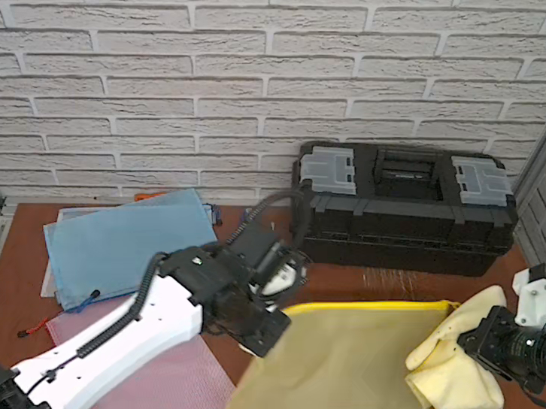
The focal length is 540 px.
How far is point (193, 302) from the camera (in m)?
0.536
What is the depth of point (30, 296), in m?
1.089
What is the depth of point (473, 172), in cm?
103.9
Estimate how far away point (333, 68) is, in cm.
101.8
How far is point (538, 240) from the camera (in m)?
1.187
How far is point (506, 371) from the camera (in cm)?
63.1
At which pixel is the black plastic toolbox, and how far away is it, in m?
(414, 208), 0.990 m
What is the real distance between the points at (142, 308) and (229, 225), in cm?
70.7
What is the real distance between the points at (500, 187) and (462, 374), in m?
0.498
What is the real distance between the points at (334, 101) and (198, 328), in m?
0.682
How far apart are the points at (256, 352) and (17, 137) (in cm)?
74.1
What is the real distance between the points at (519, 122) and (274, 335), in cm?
75.9
